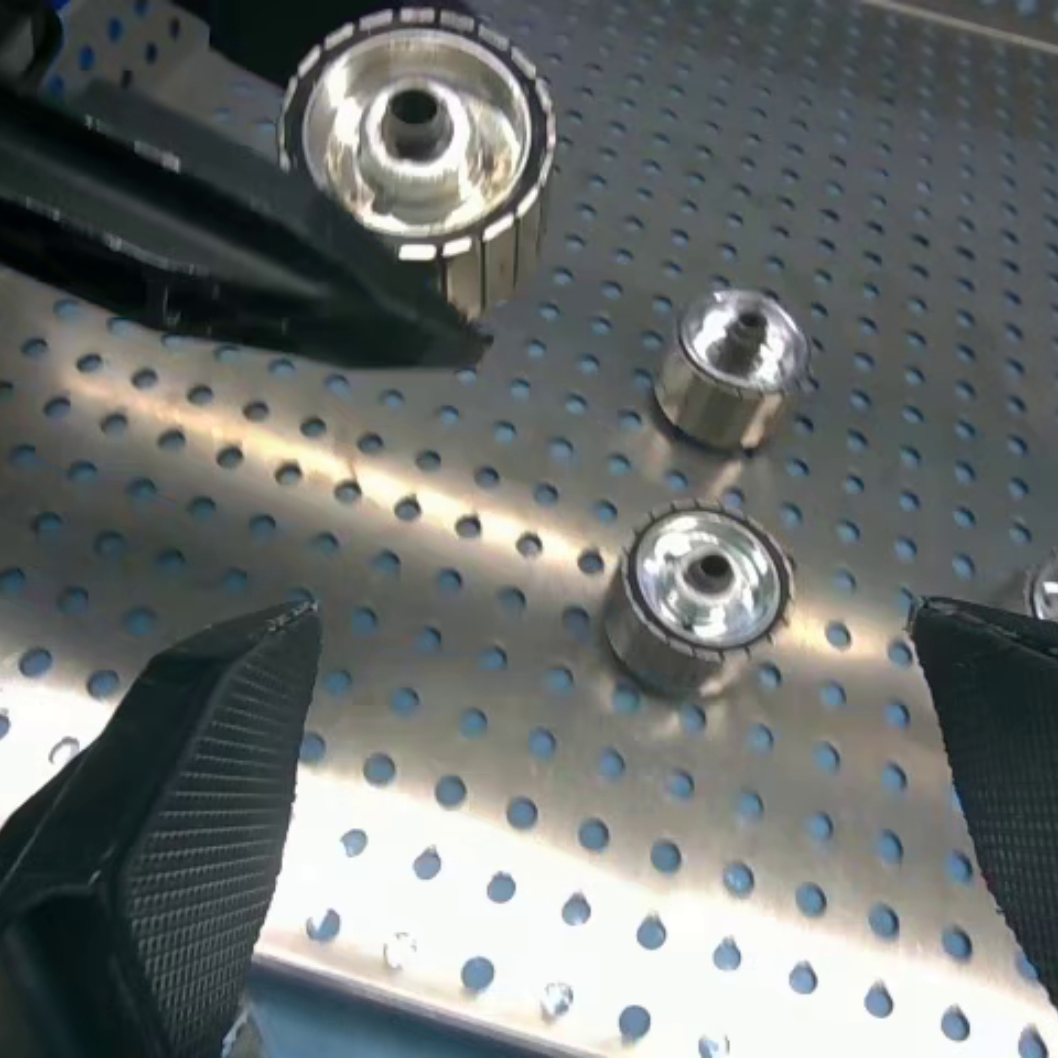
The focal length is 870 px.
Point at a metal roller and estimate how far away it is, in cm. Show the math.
Pixel: (419, 120)
Endpoints: (323, 41), (544, 225)
Size in the image = sqrt((544 - 323)^2 + (225 - 41)^2) = 288 px
Actual size: about 4.5 cm
Distance = focal length * actual size / size in the image = 870 * 4.5 / 288 = 13.6 cm
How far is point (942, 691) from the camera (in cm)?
9.9
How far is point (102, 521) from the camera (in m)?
0.247
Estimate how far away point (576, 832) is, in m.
0.220
